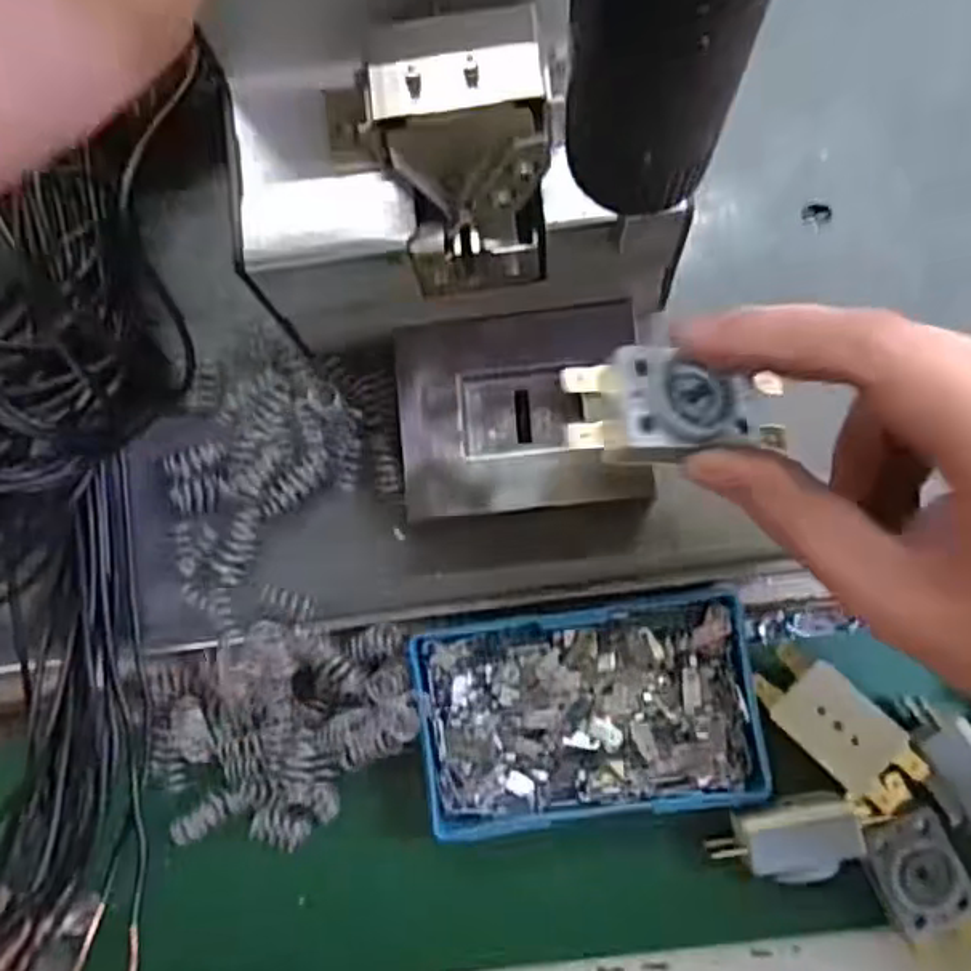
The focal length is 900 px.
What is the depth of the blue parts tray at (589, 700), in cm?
31.6
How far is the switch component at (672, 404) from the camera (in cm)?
22.7
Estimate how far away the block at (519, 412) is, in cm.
30.2
